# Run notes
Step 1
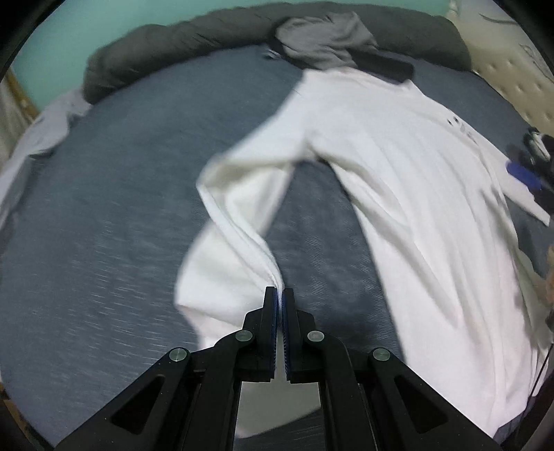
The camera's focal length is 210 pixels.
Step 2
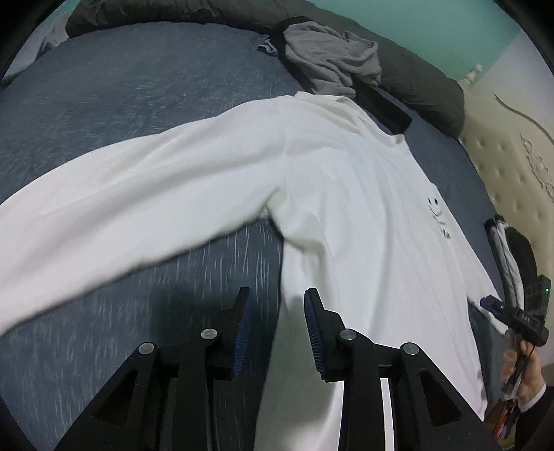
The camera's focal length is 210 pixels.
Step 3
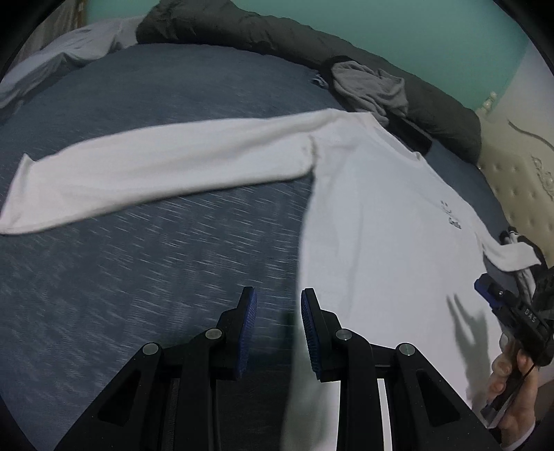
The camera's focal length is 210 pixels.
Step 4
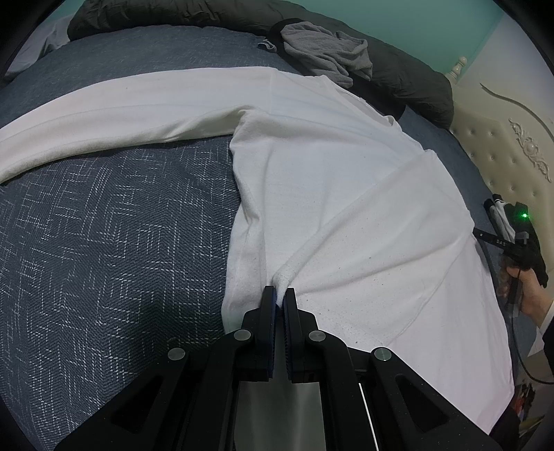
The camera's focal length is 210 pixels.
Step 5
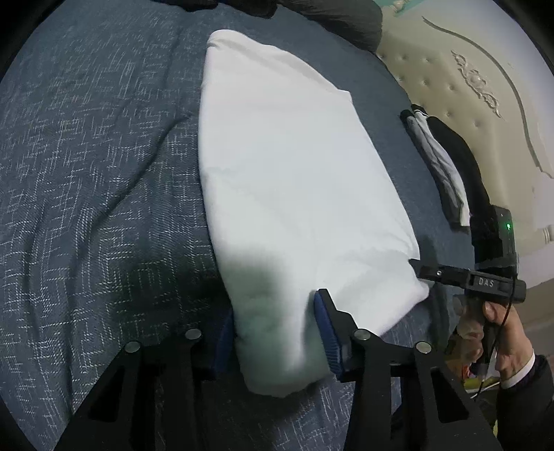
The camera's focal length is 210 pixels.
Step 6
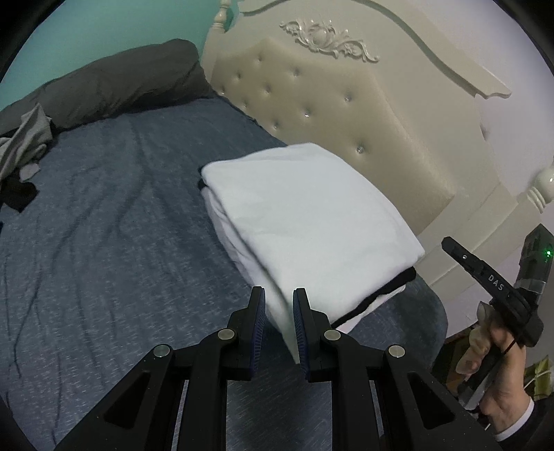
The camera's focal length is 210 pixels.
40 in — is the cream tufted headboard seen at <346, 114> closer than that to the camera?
yes
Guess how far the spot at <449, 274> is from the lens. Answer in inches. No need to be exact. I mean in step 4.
8 in
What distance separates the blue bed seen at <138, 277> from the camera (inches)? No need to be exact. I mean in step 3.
5 in
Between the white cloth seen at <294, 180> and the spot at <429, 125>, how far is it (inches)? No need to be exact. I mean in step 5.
23 in
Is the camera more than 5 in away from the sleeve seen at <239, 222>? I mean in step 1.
yes
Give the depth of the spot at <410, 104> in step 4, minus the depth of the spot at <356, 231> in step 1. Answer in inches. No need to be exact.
21 in
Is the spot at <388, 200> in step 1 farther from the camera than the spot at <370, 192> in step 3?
no
